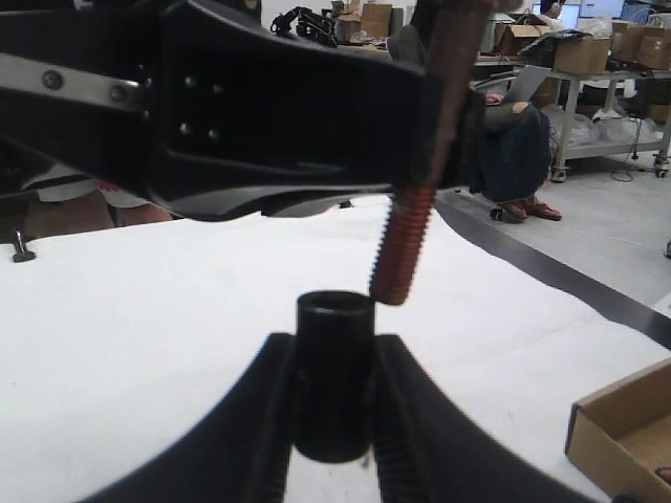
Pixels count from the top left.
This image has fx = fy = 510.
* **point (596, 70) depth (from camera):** 318.4cm
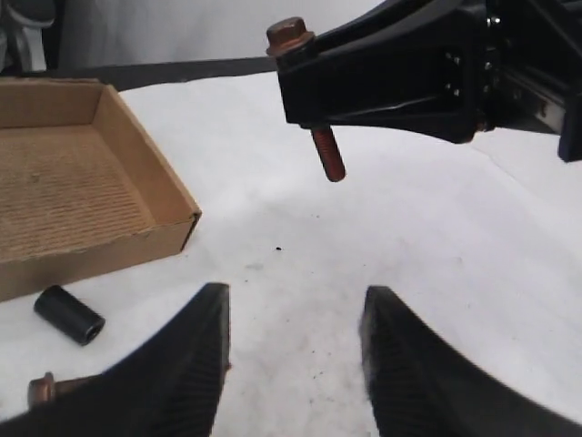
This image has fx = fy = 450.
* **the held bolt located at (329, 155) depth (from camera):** 19.9cm
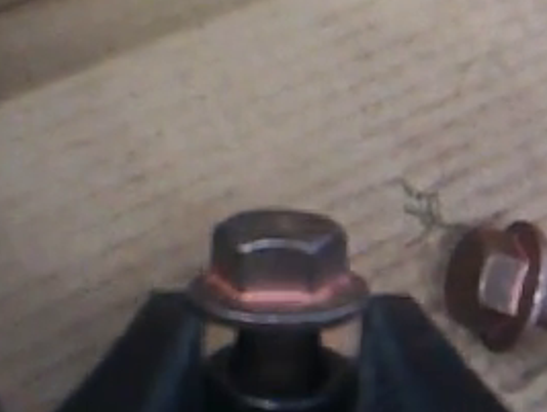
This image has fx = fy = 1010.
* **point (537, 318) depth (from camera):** 15.6cm
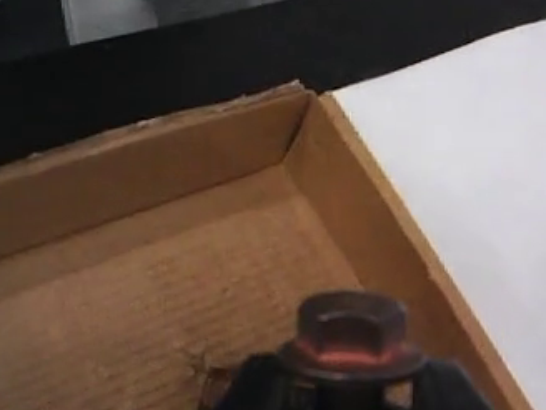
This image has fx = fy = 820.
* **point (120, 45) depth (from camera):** 33.2cm
